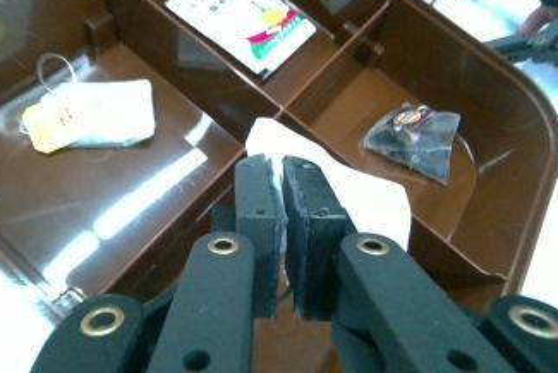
> From this photo, how wide is the yellow tag?
I'd estimate 1.0 inches.
> What's the camera's distance to the yellow tag?
Somewhere near 7.7 inches.
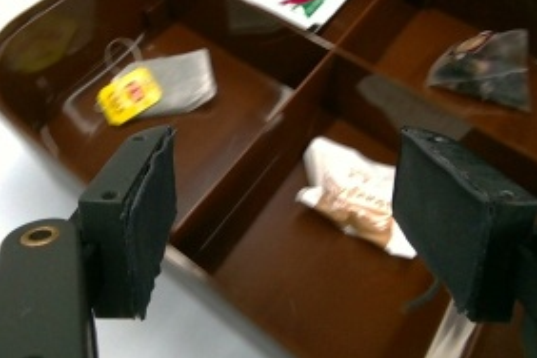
> What's the camera's distance to the packet at (349, 191)?
Somewhere near 8.1 inches.
